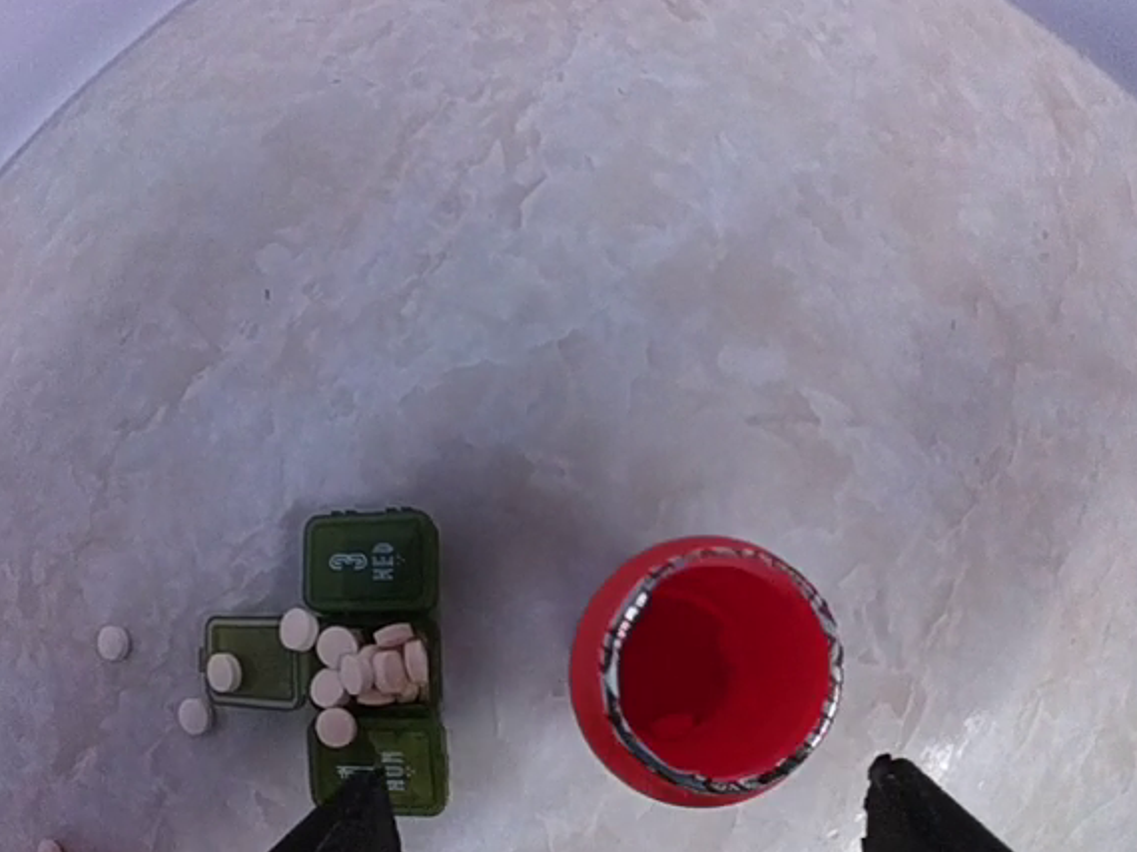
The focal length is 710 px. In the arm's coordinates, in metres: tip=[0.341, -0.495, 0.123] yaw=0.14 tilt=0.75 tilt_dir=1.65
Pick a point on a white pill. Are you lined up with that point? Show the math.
White pill: pixel (334, 725)
Going straight down, the gripper lands at: (626, 786)
Offset right in the image ≈ -0.077 m
Offset up in the image ≈ 0.003 m
Image right, in the arm's axes = (cos(yaw), sin(yaw)) = (cos(0.14), sin(0.14)) = (0.990, 0.140)
Image up, in the arm's axes = (-sin(yaw), cos(yaw)) = (-0.140, 0.990)
Move = offset right · image right + offset up · image up = -0.077 · (0.990, 0.140) + 0.003 · (-0.140, 0.990) = (-0.077, -0.008) m
Goal = tip + move = (0.341, -0.495) + (-0.077, -0.008) = (0.264, -0.503) m
Length of the move = √((-0.077)² + (-0.008)²) = 0.077 m
Lined up (within 0.02 m)? 0.077 ≥ 0.02, so no
